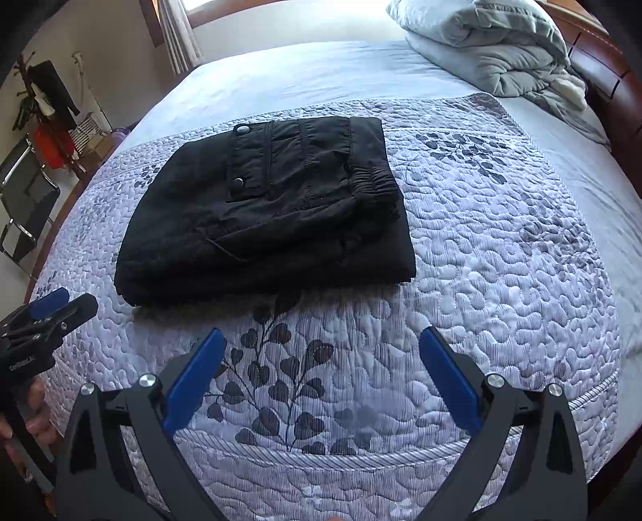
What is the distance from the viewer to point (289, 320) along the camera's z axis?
0.222m

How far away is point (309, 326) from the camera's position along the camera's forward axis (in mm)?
217

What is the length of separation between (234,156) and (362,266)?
17.7 centimetres

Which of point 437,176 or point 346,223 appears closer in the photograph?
point 346,223

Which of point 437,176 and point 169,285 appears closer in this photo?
point 169,285

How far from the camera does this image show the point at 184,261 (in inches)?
8.04

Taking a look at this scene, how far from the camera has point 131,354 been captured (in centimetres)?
21.7

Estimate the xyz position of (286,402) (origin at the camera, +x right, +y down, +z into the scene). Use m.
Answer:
(-0.034, 0.111, 0.189)

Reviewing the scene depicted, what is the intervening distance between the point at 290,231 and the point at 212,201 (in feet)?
0.321

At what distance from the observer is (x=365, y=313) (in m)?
0.215

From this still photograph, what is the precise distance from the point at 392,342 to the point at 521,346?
13.7cm

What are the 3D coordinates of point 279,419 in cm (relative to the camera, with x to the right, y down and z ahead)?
(-4.1, 12.6, 18.4)

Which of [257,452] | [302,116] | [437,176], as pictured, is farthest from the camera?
[302,116]

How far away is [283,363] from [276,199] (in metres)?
0.145

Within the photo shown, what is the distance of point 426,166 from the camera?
1.051ft

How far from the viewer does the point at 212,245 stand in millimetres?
202

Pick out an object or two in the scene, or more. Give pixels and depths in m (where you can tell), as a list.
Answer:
- folded grey duvet (490,44)
- quilted lavender bedspread (502,273): 0.225 m
- chair (24,200)

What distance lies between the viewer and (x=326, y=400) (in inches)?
7.34
